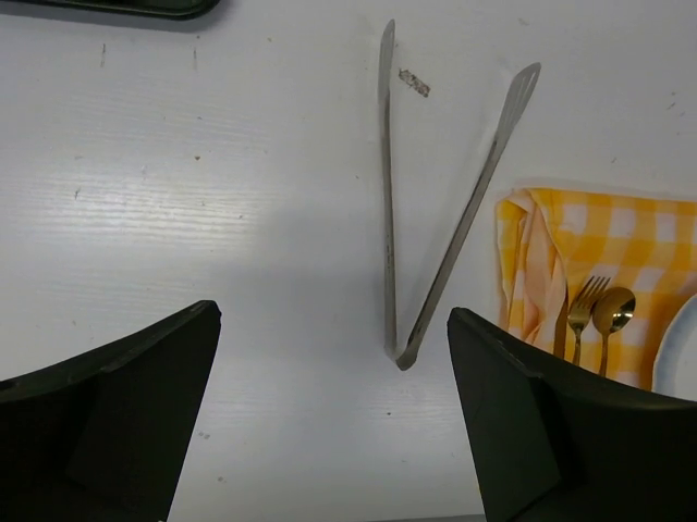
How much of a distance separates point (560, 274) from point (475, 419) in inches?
11.22

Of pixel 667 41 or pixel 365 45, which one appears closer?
pixel 365 45

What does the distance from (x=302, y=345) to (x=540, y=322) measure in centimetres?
20.9

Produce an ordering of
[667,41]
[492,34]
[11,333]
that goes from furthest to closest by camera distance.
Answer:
[667,41], [492,34], [11,333]

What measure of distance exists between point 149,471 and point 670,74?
514 millimetres

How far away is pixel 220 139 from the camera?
1.079 feet

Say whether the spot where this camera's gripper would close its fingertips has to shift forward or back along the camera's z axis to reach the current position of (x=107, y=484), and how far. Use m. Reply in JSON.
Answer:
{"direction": "back", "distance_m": 0.065}

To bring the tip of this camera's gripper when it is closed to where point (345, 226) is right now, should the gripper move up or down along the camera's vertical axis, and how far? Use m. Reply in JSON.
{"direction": "up", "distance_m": 0.048}

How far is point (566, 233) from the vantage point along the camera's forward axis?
14.09 inches

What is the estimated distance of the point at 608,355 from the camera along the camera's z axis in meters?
0.40

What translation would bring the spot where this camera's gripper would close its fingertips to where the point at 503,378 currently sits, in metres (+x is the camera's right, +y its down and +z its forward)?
(0.041, 0.009, -0.052)

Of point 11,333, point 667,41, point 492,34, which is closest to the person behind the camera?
point 11,333

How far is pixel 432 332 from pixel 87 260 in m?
0.28

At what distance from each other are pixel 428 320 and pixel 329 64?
227mm

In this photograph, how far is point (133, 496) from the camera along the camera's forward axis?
0.310ft

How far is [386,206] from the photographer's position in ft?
1.17

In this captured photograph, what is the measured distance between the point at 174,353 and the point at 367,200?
0.26m

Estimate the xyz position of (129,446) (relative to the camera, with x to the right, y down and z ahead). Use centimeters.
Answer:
(-4.8, 4.0, 9.3)

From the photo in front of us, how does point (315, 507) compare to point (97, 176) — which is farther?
point (315, 507)

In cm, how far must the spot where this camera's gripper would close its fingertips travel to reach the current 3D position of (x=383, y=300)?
21.7

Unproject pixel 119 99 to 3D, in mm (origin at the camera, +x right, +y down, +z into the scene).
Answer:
(-170, -123, 314)

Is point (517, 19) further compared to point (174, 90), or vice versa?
point (517, 19)

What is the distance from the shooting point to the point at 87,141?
1.023 feet

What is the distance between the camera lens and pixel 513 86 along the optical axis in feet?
1.22

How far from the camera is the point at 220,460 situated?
0.35 m

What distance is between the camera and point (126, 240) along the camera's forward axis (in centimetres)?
32.2

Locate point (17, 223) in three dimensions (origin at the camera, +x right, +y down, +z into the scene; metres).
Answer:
(-0.240, -0.030, 0.307)
